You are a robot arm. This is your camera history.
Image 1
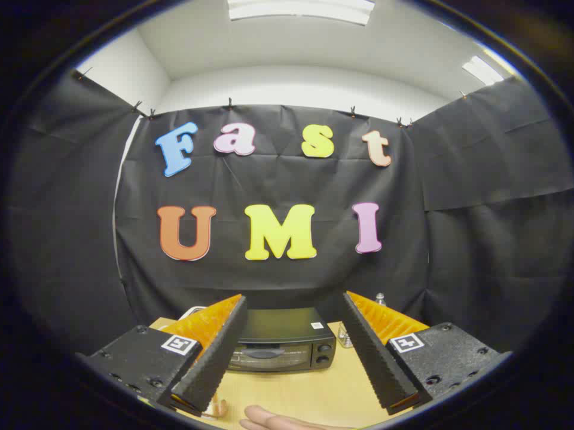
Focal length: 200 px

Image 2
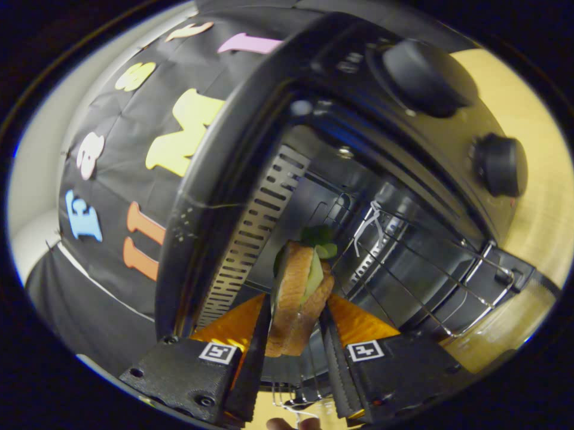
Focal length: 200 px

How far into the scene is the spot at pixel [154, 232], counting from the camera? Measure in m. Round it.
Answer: 0.59 meters.
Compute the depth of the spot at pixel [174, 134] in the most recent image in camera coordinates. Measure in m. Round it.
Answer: 0.54 meters.
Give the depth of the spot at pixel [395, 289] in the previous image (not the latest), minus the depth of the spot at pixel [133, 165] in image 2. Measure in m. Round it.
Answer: 0.35 meters.
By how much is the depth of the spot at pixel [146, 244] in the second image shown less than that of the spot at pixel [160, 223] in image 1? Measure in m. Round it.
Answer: 0.27 meters.
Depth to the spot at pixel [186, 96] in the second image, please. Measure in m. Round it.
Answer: 0.51 meters.
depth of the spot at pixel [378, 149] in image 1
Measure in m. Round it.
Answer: 1.14 meters.
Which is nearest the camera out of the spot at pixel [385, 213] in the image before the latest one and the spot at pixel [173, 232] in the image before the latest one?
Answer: The spot at pixel [173, 232] in the image before the latest one.
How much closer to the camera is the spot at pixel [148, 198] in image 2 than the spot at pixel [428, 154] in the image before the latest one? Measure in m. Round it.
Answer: 0.42 meters.
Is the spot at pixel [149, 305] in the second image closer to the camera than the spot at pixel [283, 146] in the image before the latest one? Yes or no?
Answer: Yes.
